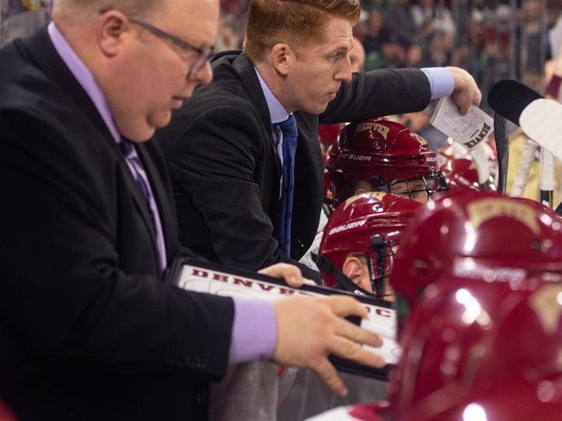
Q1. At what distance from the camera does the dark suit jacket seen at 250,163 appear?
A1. 2.86 meters

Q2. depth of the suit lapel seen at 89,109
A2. 2.11 meters

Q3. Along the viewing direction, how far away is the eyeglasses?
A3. 2.15 meters

